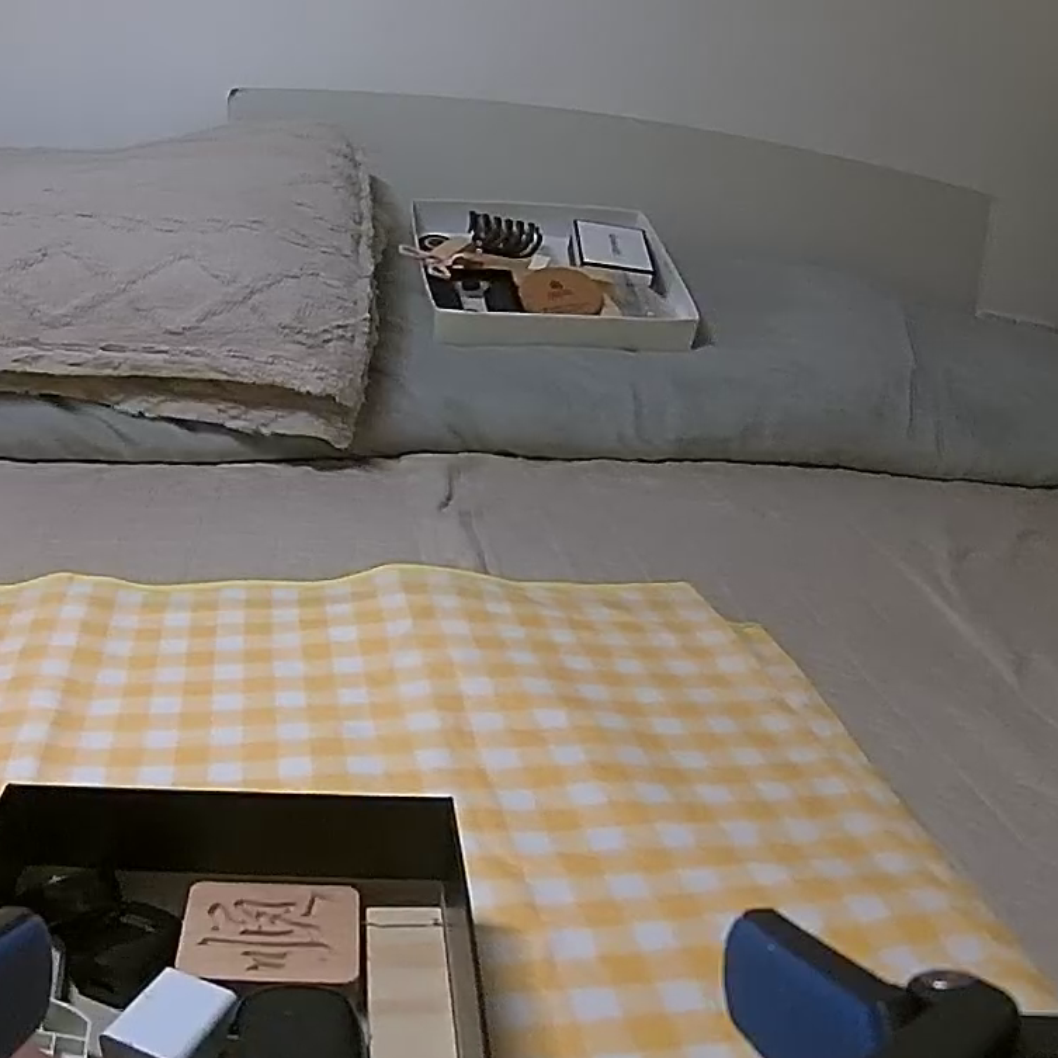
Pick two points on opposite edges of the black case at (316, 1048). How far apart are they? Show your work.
Actual size ≈ 4.7 cm
Edge pixels: (233, 1048), (364, 1048)
Size in the image = 364 - 233 = 131 px
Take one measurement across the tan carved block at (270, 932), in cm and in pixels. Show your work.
Actual size ≈ 7.6 cm
Edge pixels: (181, 930), (361, 936)
Size in the image = √((361 - 181)² + (936 - 930)²) = 180 px
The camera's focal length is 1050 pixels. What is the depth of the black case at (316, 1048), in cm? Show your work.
Distance = focal length · actual size / size in the image = 1050 · 4.7 / 131 = 37.7 cm
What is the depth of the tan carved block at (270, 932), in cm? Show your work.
Distance = focal length · actual size / size in the image = 1050 · 7.6 / 180 = 44.3 cm
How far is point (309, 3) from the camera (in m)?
1.196
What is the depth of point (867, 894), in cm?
49.3
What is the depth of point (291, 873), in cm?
45.8
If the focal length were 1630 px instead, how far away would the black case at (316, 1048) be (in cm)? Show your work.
Distance = focal length · actual size / size in the image = 1630 · 4.7 / 131 = 58.5 cm
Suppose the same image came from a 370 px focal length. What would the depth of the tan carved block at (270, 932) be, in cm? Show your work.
Distance = focal length · actual size / size in the image = 370 · 7.6 / 180 = 15.6 cm
